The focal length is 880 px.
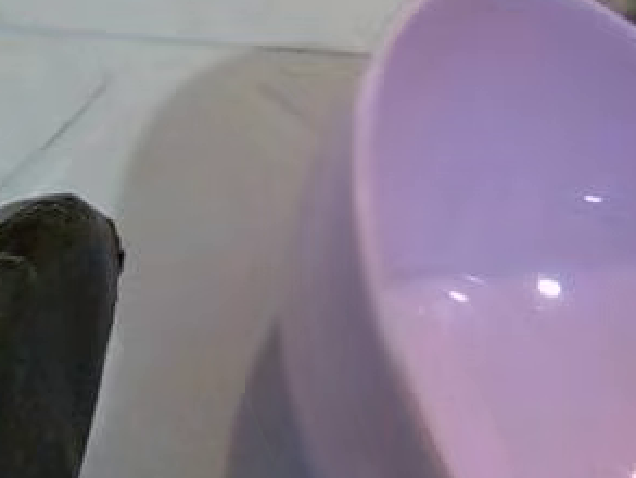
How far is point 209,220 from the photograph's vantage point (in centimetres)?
16.9

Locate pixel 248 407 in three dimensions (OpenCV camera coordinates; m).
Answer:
(-0.012, 0.029, 0.157)

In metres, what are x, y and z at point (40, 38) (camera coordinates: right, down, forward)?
(-0.051, -0.037, 0.166)

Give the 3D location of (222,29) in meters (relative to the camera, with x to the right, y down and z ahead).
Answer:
(-0.021, -0.046, 0.193)

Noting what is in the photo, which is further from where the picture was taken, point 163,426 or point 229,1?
point 229,1

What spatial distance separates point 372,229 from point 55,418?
0.041m

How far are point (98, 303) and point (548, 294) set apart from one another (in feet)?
0.435

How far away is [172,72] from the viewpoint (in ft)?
0.590

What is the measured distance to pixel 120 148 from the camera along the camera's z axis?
16.5cm

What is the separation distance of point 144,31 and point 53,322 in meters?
0.114

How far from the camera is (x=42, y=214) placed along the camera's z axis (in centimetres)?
8.8

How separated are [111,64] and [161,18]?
1.8 centimetres

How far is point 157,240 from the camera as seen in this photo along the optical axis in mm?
161

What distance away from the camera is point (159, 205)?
164 millimetres

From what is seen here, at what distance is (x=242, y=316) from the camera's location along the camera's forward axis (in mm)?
164

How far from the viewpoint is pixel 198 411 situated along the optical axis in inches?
5.97

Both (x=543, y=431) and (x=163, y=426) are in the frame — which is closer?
(x=163, y=426)

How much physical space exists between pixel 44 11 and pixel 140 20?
20 millimetres

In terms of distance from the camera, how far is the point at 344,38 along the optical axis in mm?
214

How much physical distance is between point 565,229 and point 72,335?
0.137 m
